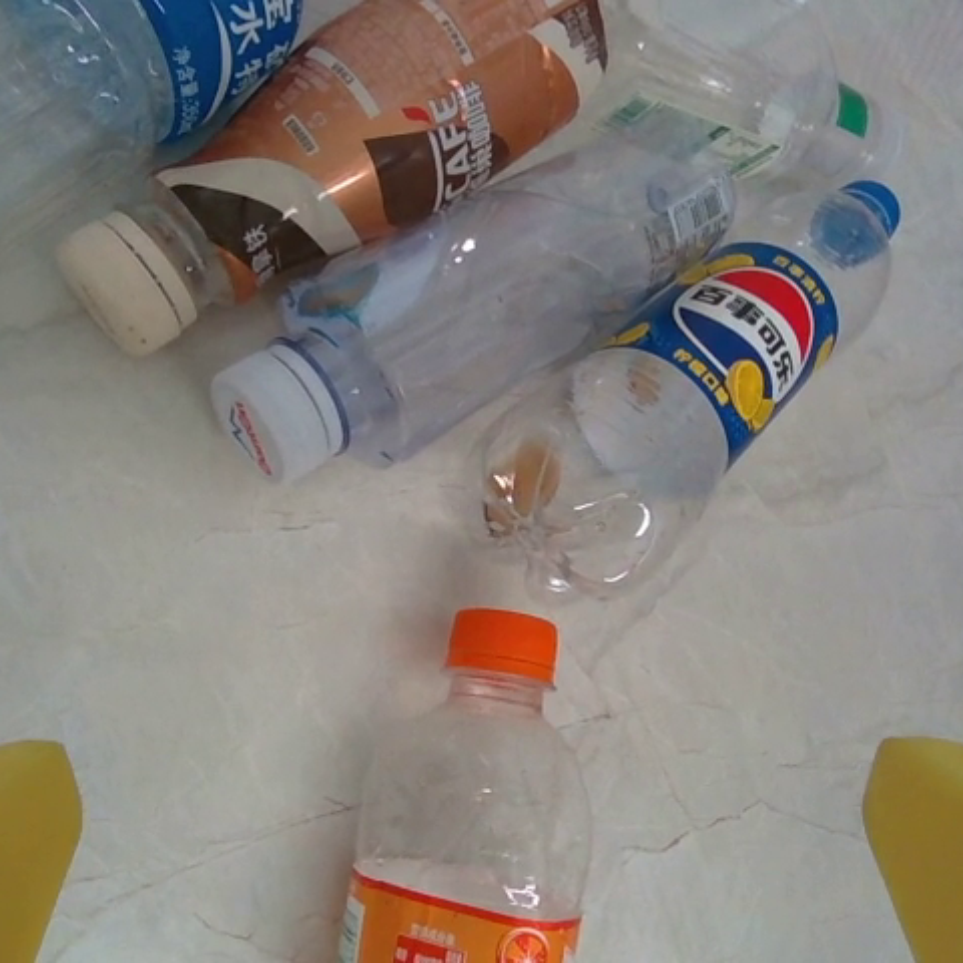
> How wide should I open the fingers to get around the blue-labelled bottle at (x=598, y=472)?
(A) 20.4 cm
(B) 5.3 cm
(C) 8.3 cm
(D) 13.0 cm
(B)
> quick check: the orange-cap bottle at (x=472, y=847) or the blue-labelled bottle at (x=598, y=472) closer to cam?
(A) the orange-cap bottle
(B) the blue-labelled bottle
(A)
